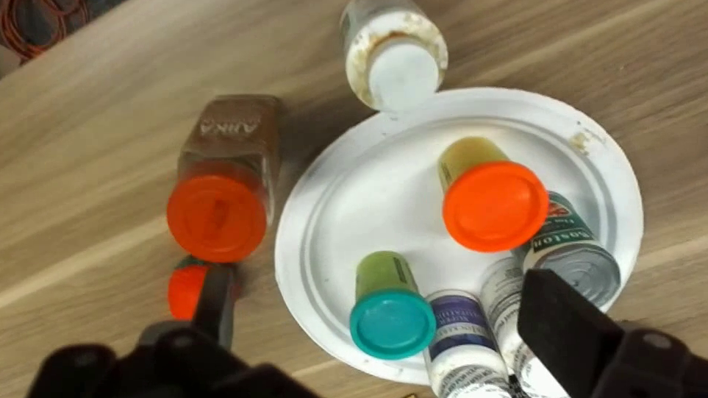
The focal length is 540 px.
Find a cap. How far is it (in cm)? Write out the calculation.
Position in the image: (498, 196)
Edges: (443, 206), (548, 206)
Size in the image = 548 - 443 = 105 px
Physical size ≈ 5.1 cm
Distance = focal length × physical size / size in the image = 540 × 5.1 / 105 = 26.2 cm
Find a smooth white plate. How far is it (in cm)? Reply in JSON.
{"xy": [364, 201], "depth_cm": 33.9}
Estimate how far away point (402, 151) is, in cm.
32.0
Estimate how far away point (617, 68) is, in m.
0.290
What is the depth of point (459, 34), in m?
0.287
